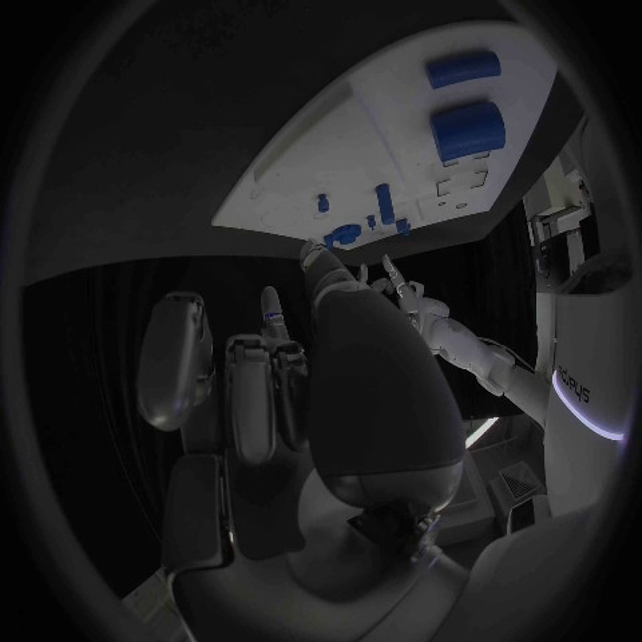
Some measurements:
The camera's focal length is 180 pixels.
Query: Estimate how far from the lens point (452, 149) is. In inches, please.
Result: 3.7 in
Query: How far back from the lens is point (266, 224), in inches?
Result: 10.0 in
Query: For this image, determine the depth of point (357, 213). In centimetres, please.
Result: 26.3 cm
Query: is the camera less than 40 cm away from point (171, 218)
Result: yes
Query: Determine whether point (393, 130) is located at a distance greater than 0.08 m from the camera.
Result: yes
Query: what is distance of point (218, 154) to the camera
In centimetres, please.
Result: 11.7 cm
